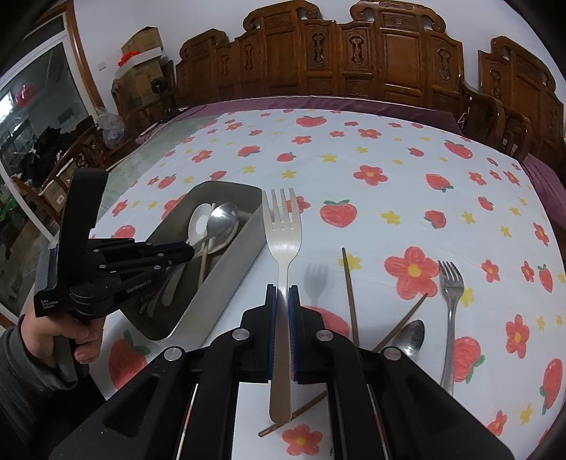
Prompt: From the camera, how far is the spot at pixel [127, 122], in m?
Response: 1.261 m

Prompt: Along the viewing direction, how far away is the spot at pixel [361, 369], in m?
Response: 0.060 m

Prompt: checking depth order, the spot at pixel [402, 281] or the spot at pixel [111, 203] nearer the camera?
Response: the spot at pixel [402, 281]

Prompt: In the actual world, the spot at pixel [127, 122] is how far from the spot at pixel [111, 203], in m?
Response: 1.405 m

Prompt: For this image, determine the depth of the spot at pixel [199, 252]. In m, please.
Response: 0.270 m

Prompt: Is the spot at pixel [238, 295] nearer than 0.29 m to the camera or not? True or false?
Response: true

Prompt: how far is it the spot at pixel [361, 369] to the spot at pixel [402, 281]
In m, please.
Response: 0.181 m

